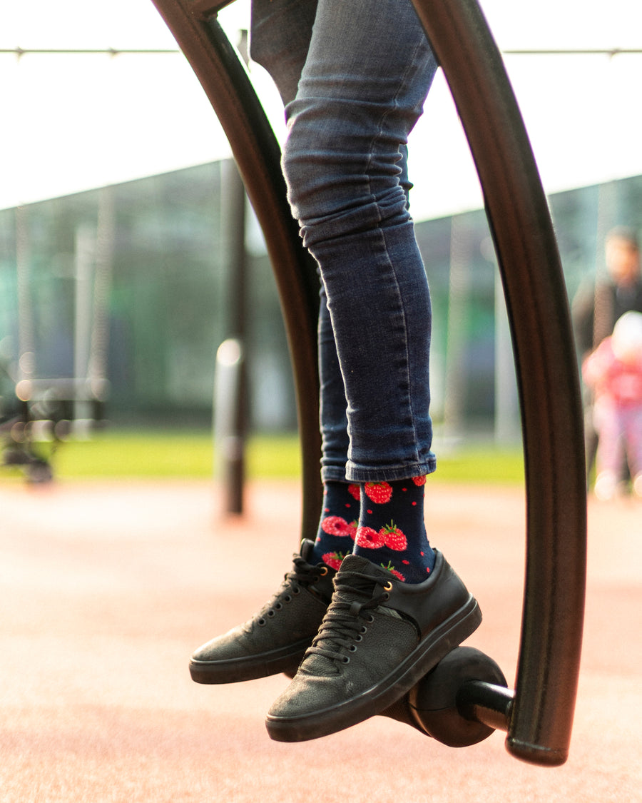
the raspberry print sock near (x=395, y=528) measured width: 8 centimetres
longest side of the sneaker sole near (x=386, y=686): 26 centimetres
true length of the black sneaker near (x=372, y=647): 28 centimetres
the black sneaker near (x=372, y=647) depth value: 141 centimetres
